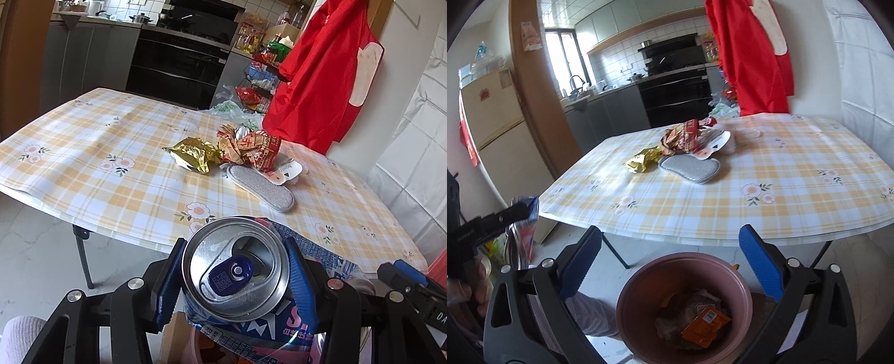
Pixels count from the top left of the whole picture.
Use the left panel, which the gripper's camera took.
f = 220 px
[request] How much distance separates the camera from the gold wrapper at pixel (193, 153)? Reply in plain English.
[reply] In camera coordinates, the gold wrapper at pixel (193, 153) has a depth of 46.3 centimetres.
[request] What depth would a depth sensor at the camera report for the table at pixel (100, 147)? Reply in plain English.
[reply] The z-distance from the camera to the table at pixel (100, 147) is 39.9 centimetres.
[request] Say whether the surface at (373, 82) sits closer to the lens than the surface at (266, 103) does. (yes/no)
[reply] Yes.
[request] which is deeper the crushed can at pixel (236, 270) or the surface at (304, 37)
Reply in plain English.
[reply] Of the crushed can at pixel (236, 270) and the surface at (304, 37), the camera is farther from the surface at (304, 37).
[request] Camera distance of the surface at (230, 344)? Reply in plain English.
[reply] The surface at (230, 344) has a depth from the camera of 9.6 centimetres.
[request] Quick check: how far is the crushed can at pixel (236, 270) from the surface at (230, 344)? Reply in plain English.
[reply] The 3D distance between the crushed can at pixel (236, 270) and the surface at (230, 344) comes to 4.6 centimetres.
